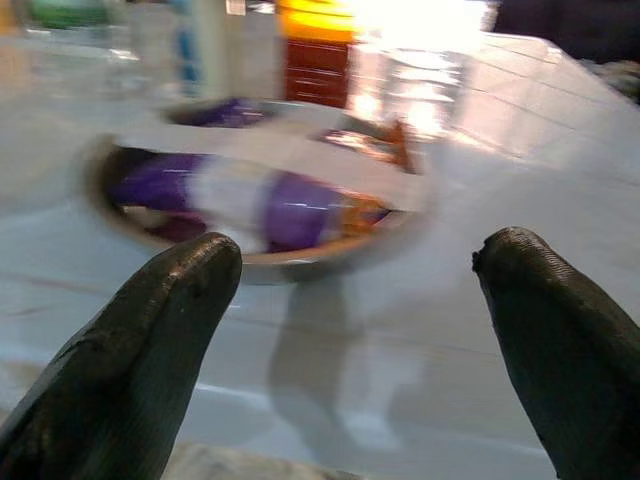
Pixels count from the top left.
the bowl near (290, 258) compared to pixel (507, 186), nearer	The bowl near (290, 258)
depth reading for pixel (48, 267)	175 mm
nearest pick (pixel (145, 149), pixel (403, 435))	Pixel (403, 435)
pixel (377, 396) distance from viewpoint	138 mm
pixel (172, 171) z distance from camera	186 mm
lens-to-pixel (154, 436) distance	66 mm
3D dist pixel (403, 435) to pixel (48, 267)	159 mm
